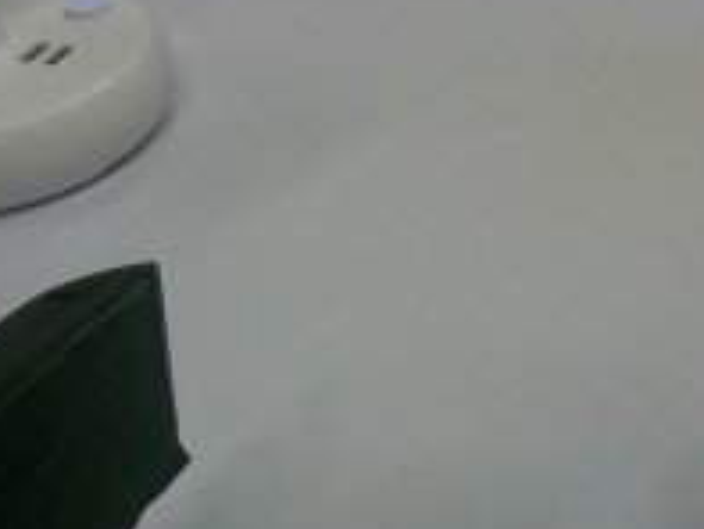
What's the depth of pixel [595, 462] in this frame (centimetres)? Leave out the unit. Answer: 17.1
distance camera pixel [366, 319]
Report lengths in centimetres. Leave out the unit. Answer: 21.0
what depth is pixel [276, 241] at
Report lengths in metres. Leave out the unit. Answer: 0.237
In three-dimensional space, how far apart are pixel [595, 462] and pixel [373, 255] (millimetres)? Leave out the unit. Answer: 90
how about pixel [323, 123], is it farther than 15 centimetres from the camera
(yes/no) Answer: yes
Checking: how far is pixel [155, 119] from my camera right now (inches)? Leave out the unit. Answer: 10.8
